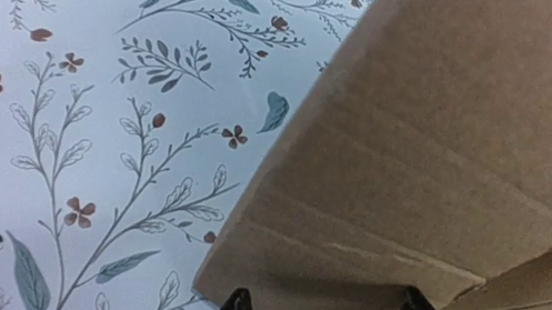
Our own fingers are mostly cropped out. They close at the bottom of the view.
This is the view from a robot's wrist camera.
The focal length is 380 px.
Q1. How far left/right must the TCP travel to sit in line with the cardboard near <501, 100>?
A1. Right 2.7 cm

